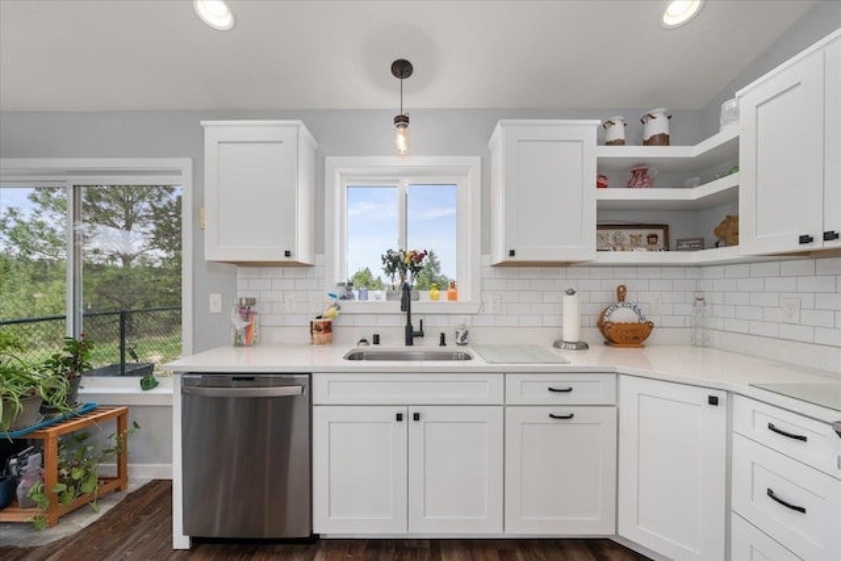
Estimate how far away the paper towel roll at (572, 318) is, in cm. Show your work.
Endpoints: (571, 287), (571, 342)
Real size ≈ 32.5 cm
Apparent size = 342 − 287 = 55 px
Focal length ≈ 370 px
Distance = focal length × real size / apparent size = 370 × 32.5 / 55 = 218.6 cm
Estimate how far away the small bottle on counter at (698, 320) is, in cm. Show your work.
Endpoints: (699, 293), (698, 346)
Real size ≈ 34.1 cm
Apparent size = √((699 − 698)² + (346 − 293)²) = 53 px
Distance = focal length × real size / apparent size = 370 × 34.1 / 53 = 238.1 cm
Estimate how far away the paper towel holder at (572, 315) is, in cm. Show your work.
Endpoints: (574, 288), (563, 349)
Real size ≈ 36.9 cm
Apparent size = √((574 − 563)² + (349 − 288)²) = 62 px
Distance = focal length × real size / apparent size = 370 × 36.9 / 62 = 220.2 cm
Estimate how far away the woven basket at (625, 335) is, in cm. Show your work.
Endpoints: (598, 328), (654, 327)
Real size ≈ 33.6 cm
Apparent size = √((654 − 598)² + (328 − 327)²) = 56 px
Distance = focal length × real size / apparent size = 370 × 33.6 / 56 = 222.0 cm
